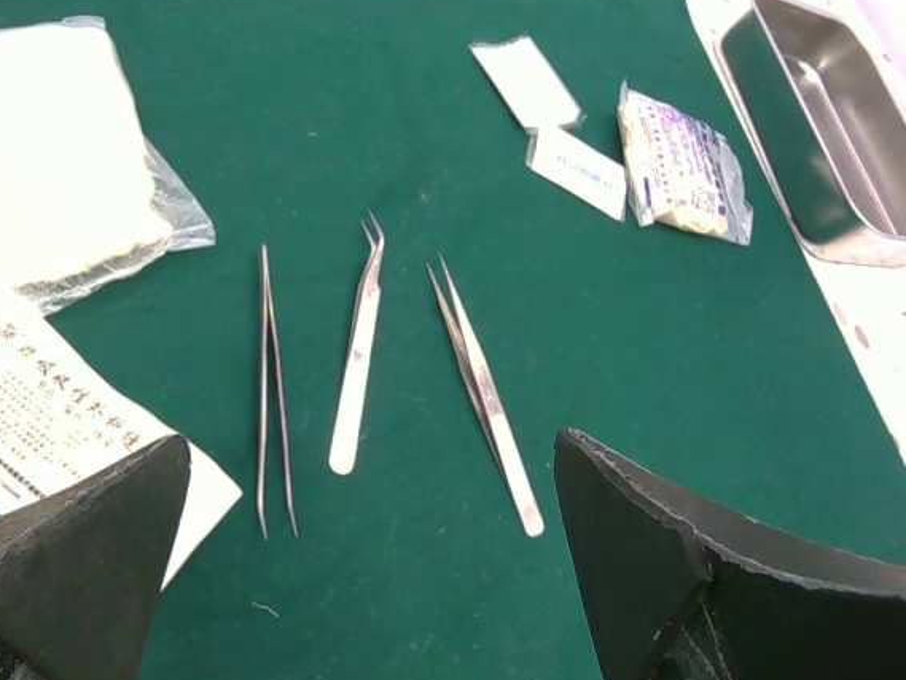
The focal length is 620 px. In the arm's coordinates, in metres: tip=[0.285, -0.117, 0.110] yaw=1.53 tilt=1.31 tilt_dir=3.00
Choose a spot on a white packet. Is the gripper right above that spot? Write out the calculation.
White packet: at (43, 191)
Spot straight below the gripper: (283, 512)
Gap right in the picture ≈ -0.101 m
Gap up in the picture ≈ 0.103 m
Picture right, in the arm's axes = (cos(yaw), sin(yaw)) = (cos(1.53), sin(1.53)) = (0.041, 0.999)
Picture up, in the arm's axes = (-sin(yaw), cos(yaw)) = (-0.999, 0.041)
Move = gap right * picture right + gap up * picture up = -0.101 * (0.041, 0.999) + 0.103 * (-0.999, 0.041) = (-0.107, -0.097) m
Goal = tip + move = (0.285, -0.117) + (-0.107, -0.097) = (0.178, -0.214) m
Length of the move = sqrt((-0.107)^2 + (-0.097)^2) = 0.144 m
Lined up (within 0.02 m)? 0.144 >= 0.02, so no
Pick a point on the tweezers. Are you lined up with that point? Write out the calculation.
Tweezers: at (370, 293)
Spot straight below the gripper: (283, 512)
Gap right in the picture ≈ 0.030 m
Gap up in the picture ≈ 0.098 m
Picture right, in the arm's axes = (cos(yaw), sin(yaw)) = (cos(1.53), sin(1.53)) = (0.041, 0.999)
Picture up, in the arm's axes = (-sin(yaw), cos(yaw)) = (-0.999, 0.041)
Move = gap right * picture right + gap up * picture up = 0.030 * (0.041, 0.999) + 0.098 * (-0.999, 0.041) = (-0.097, 0.034) m
Goal = tip + move = (0.285, -0.117) + (-0.097, 0.034) = (0.188, -0.083) m
Length of the move = sqrt((-0.097)^2 + 0.034^2) = 0.103 m
Lined up (within 0.02 m)? 0.103 >= 0.02, so no
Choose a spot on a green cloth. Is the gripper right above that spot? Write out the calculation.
Green cloth: at (312, 91)
Spot straight below the gripper: (283, 512)
Gap right in the picture ≈ -0.004 m
Gap up in the picture ≈ 0.210 m
Picture right, in the arm's axes = (cos(yaw), sin(yaw)) = (cos(1.53), sin(1.53)) = (0.041, 0.999)
Picture up, in the arm's axes = (-sin(yaw), cos(yaw)) = (-0.999, 0.041)
Move = gap right * picture right + gap up * picture up = -0.004 * (0.041, 0.999) + 0.210 * (-0.999, 0.041) = (-0.210, 0.005) m
Goal = tip + move = (0.285, -0.117) + (-0.210, 0.005) = (0.075, -0.112) m
Length of the move = sqrt((-0.210)^2 + 0.005^2) = 0.210 m
Lined up (within 0.02 m)? 0.210 >= 0.02, so no
